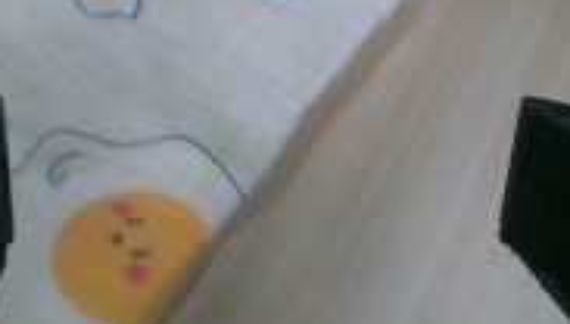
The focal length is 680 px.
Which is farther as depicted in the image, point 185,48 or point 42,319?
point 185,48

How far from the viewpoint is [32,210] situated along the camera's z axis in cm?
15.7

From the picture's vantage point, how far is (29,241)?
155 mm

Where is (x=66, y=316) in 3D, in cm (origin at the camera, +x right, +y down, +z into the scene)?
(-4.9, 3.5, 15.1)

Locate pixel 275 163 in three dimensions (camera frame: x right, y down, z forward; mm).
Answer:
(-3, 0, 183)

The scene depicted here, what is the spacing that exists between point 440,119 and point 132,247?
0.09 metres

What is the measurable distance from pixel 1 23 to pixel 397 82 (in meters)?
0.11

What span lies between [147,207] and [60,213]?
0.02 meters

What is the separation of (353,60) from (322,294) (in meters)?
0.07

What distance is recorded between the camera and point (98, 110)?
167 mm

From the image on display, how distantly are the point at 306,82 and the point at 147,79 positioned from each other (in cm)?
4.1

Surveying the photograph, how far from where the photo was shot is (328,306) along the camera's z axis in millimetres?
173

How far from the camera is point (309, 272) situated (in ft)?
0.57

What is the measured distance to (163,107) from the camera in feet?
0.56

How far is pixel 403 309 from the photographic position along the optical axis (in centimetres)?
17.5

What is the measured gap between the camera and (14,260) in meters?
0.15

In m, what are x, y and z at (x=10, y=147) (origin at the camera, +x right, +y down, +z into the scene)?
(-0.068, -0.003, 0.162)

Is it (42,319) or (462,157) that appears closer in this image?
(42,319)

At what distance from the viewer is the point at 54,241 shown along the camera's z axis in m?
0.16

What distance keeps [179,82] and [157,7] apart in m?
0.03
